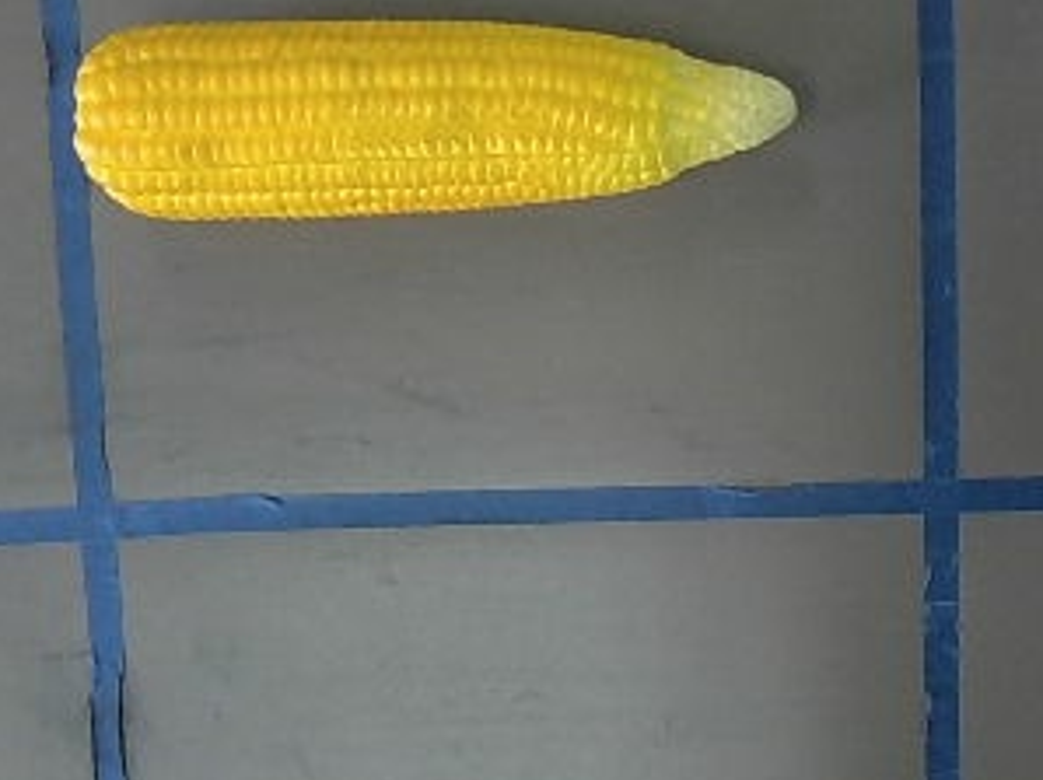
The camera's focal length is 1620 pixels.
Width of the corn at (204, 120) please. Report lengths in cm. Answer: The corn at (204, 120) measures 4.7 centimeters across.
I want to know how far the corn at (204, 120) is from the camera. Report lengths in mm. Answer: In camera coordinates, the corn at (204, 120) has a depth of 407 millimeters.
